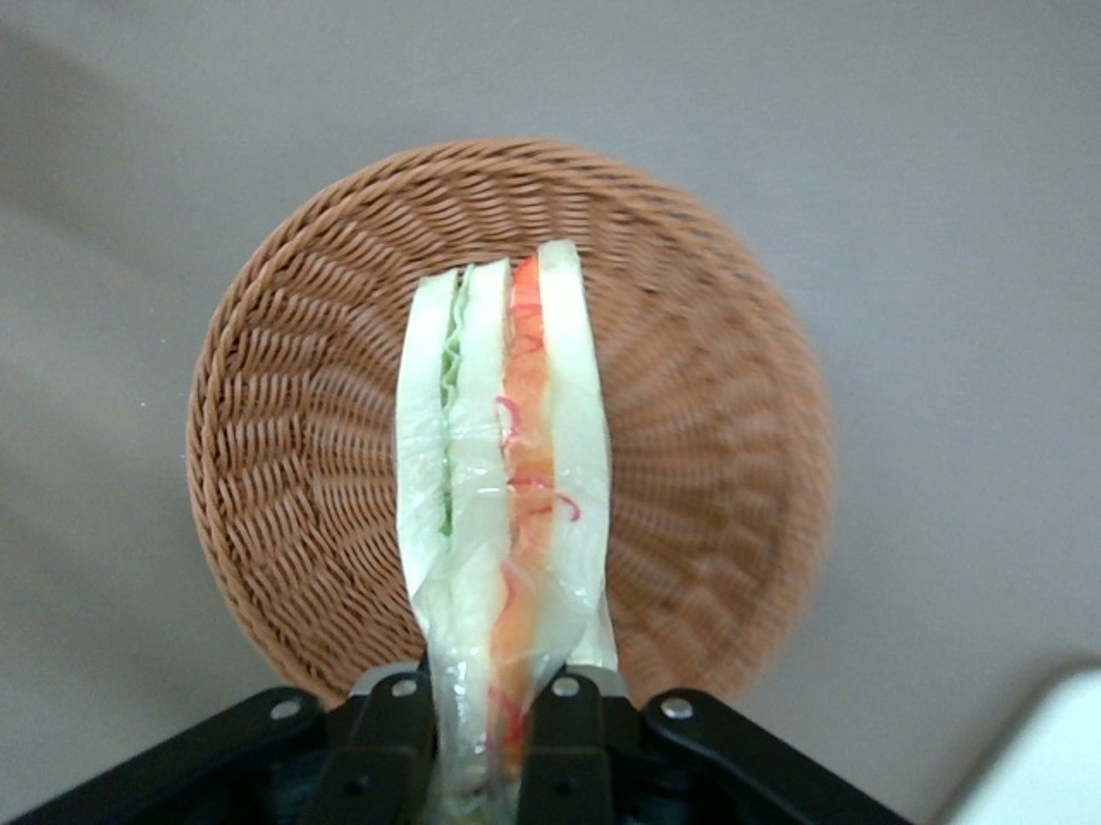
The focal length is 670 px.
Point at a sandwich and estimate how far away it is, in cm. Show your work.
Location: (503, 518)
Edge pixels: (398, 536), (607, 530)
Size in pixels = sqrt((607 - 398)^2 + (536 - 530)^2) = 209 px
Physical size: about 4.8 cm
Distance = focal length * physical size / size in pixels = 670 * 4.8 / 209 = 15.4 cm
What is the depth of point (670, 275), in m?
0.300
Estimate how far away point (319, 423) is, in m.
0.347
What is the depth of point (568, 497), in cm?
15.1
